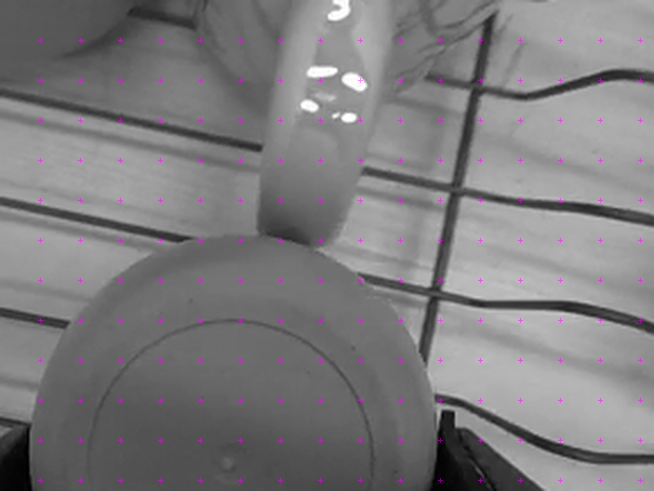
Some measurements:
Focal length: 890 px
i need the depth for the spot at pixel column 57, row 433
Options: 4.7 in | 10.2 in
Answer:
4.7 in
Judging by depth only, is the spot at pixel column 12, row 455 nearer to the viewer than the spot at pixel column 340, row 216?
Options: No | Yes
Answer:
Yes
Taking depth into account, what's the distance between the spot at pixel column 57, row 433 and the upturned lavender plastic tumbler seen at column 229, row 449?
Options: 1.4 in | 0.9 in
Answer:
0.9 in
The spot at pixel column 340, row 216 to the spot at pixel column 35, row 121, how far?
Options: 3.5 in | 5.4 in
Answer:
5.4 in
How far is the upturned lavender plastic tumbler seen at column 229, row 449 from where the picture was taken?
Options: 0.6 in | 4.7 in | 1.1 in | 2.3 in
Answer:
4.7 in
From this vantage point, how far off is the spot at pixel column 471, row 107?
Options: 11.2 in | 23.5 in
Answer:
11.2 in
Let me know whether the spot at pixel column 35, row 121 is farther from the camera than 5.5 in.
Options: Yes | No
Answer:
Yes
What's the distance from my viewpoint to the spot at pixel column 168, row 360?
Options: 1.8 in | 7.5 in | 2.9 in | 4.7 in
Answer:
4.7 in
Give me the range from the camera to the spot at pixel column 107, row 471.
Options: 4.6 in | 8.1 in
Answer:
4.6 in
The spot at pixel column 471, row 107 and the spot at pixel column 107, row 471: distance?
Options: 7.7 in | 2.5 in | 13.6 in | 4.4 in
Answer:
7.7 in
